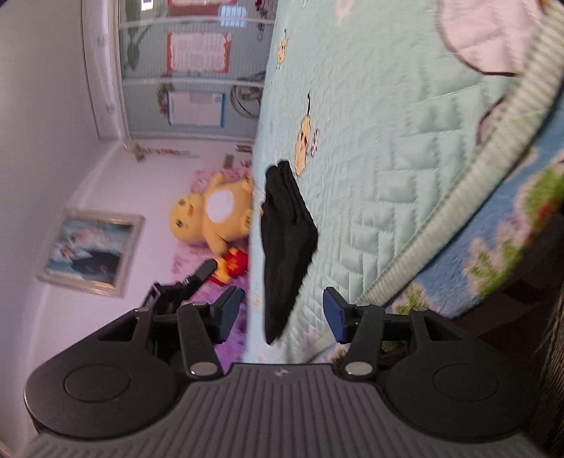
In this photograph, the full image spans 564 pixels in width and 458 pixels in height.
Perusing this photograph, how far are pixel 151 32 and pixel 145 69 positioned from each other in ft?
1.41

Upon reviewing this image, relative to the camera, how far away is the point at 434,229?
0.358 ft

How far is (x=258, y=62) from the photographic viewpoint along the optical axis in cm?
218.4

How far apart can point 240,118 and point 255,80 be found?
47.3 cm

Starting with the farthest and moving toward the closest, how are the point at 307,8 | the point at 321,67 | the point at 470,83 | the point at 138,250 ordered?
the point at 138,250 → the point at 307,8 → the point at 321,67 → the point at 470,83

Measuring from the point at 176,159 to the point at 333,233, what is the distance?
105.86 inches

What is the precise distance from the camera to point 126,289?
1630 mm

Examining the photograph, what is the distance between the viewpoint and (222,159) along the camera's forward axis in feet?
8.71

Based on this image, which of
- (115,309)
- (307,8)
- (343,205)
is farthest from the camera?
(115,309)

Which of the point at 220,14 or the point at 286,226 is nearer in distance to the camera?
the point at 286,226

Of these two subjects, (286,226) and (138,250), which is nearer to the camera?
(286,226)

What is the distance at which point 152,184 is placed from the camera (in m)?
2.26

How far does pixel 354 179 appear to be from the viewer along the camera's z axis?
194 mm

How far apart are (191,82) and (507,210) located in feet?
9.33

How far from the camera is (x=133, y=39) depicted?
5.745 feet

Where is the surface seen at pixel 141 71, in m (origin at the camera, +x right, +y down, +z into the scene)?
(-1.464, -1.641, 2.063)

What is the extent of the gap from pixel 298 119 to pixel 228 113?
8.182 ft

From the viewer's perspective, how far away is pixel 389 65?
0.14m

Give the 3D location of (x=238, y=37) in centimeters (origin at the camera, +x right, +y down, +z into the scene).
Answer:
(-42.8, -180.0, 195.3)

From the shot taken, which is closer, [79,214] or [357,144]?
[357,144]

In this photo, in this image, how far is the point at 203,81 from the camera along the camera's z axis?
2.28 metres

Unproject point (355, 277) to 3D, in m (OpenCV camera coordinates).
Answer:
(0.051, 0.034, 0.184)

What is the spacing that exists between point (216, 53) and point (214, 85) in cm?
35.2
